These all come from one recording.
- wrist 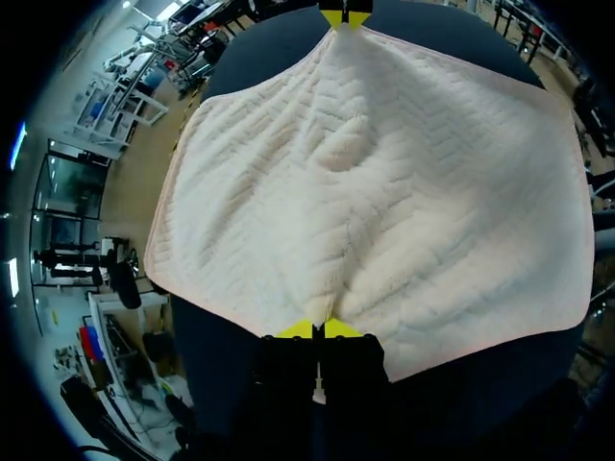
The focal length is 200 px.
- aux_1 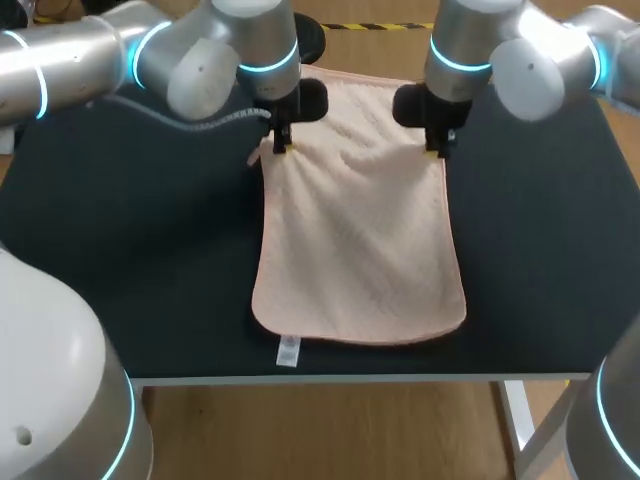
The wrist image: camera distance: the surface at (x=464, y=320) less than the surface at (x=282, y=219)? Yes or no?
Yes.

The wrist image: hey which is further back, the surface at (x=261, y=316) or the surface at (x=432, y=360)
surface at (x=261, y=316)

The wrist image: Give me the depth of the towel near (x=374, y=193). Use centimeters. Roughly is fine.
14

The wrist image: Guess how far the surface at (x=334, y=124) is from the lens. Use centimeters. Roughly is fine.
15

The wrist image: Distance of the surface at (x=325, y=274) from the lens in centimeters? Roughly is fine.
14

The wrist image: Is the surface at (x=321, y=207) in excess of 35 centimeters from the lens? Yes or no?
No.

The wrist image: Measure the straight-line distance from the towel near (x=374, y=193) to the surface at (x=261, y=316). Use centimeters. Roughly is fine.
14

